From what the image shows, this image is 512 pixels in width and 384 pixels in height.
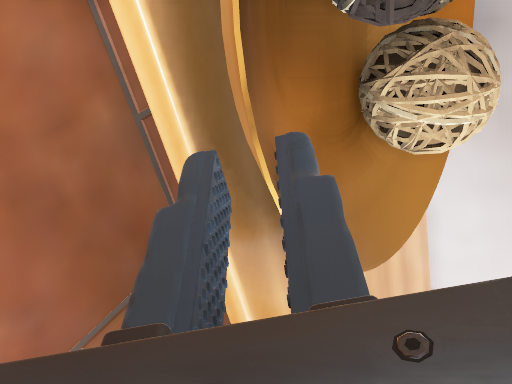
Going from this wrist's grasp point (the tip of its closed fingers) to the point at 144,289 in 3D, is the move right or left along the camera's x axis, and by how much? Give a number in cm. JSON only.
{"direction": "left", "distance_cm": 2.2}

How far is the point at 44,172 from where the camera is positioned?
370 mm

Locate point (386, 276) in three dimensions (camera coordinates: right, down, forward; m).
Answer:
(0.120, 0.078, 0.441)

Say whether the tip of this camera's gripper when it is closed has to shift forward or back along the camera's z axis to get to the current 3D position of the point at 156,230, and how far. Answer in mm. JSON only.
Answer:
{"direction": "back", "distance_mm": 37}

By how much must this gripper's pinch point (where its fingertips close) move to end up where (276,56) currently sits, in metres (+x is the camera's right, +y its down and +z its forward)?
(0.012, -0.063, 0.096)

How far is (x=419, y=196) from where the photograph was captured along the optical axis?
357 millimetres

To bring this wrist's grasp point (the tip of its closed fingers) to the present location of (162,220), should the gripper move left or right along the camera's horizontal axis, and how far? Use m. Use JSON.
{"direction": "left", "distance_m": 0.022}

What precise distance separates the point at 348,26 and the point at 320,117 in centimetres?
6.4

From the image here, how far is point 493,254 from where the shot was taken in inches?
21.91

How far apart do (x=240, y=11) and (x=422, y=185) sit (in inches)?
8.68

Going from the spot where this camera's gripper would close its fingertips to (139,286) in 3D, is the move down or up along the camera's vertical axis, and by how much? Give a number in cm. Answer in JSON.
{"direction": "down", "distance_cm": 2.7}

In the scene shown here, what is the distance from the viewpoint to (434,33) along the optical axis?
290 mm

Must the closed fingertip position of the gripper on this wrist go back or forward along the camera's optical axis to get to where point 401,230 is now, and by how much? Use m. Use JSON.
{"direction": "forward", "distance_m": 0.179}

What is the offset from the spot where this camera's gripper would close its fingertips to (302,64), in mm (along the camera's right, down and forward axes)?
(27, -65, 117)

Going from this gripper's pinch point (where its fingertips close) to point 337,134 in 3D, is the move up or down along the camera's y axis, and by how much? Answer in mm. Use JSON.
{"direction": "up", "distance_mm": 31}

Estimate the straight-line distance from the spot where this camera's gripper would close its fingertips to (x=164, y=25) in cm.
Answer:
8.0

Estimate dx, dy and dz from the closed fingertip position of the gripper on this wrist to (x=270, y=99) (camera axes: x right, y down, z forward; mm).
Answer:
(8, -39, 87)

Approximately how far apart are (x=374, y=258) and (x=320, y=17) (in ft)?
0.485

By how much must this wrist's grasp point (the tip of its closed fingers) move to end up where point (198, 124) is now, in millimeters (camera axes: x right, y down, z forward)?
(-25, -23, 63)

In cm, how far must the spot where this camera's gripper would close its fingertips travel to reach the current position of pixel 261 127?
7.5
